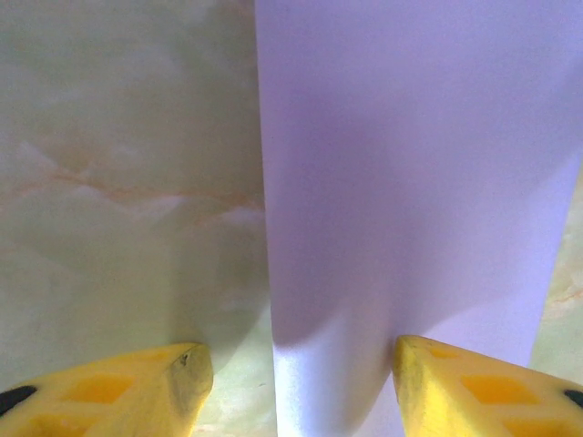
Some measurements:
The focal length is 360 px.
The surface at (195,269) has a depth from the camera of 8 cm.
Comparing how far the surface at (454,263) and the surface at (139,218) are from the camera, the farther is the surface at (454,263).
The camera sees the paper at (410,182) at a depth of 9 cm.
